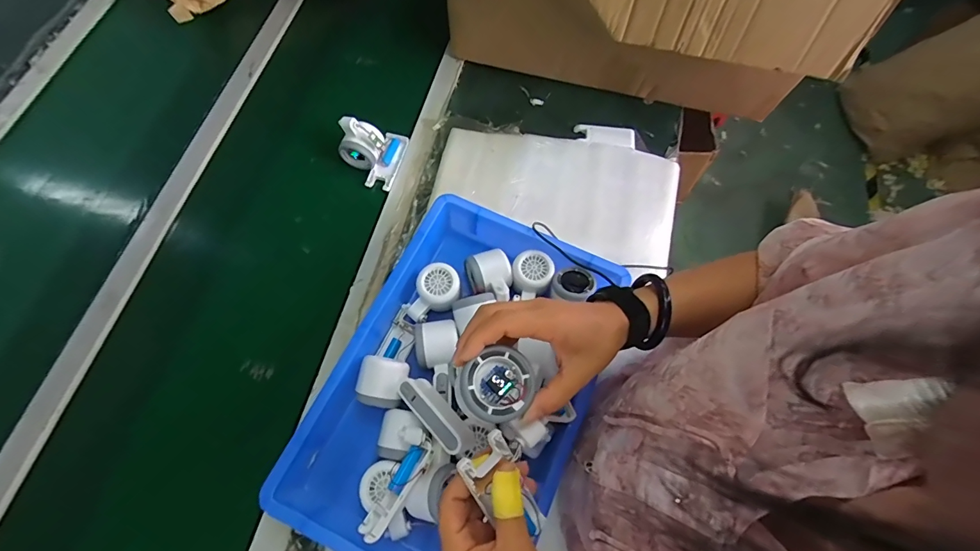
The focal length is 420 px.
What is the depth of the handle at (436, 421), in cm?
47.3
